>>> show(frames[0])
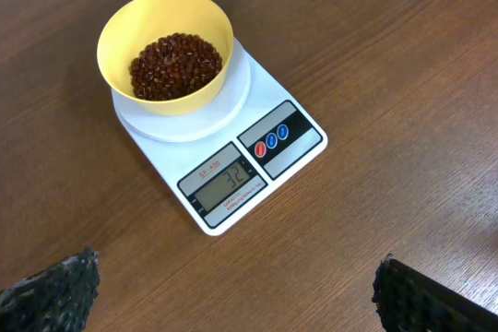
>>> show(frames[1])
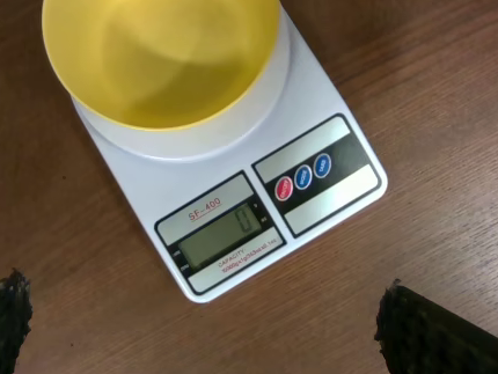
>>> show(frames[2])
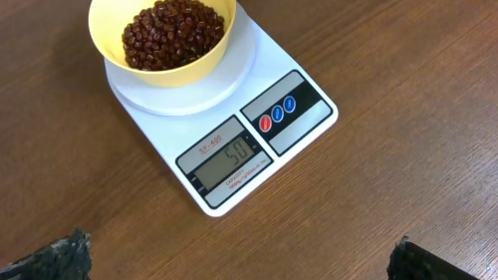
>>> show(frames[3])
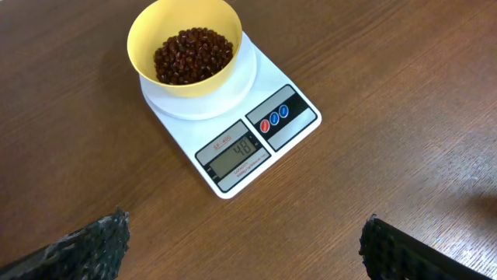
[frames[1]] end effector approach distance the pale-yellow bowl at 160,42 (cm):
17.1
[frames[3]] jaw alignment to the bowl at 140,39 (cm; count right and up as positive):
[-11.7, 5.1]
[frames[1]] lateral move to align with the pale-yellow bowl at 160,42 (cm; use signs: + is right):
-3.0
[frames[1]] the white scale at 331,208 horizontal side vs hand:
right
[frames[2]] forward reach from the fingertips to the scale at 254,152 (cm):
18.3
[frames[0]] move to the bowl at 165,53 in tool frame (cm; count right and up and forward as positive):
[-7.7, 4.2, 25.1]
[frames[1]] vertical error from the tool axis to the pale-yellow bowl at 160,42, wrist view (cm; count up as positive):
4.1
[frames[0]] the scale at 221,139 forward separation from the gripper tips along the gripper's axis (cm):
20.6
